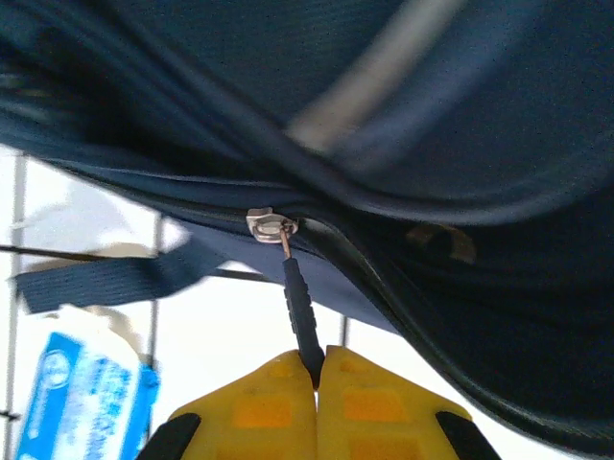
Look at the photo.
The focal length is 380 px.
### What's the z-distance of the point at 477,334 from the camera? Measure in cm. No need to be exact. Spell it out.
thirteen centimetres

### Give me the depth of the point at 70,193. Measure in cm. No need to be exact. Spell it out.
twenty-one centimetres

### Where along the depth axis is the point at 398,80, counting from the camera? Measure in cm. No need to be exact. Spell it out.
fifteen centimetres

### If I drew a straight line from the point at 477,334 to the point at 398,80, how long would it be? Measure in cm. No need to be exact. Spell it out.
ten centimetres

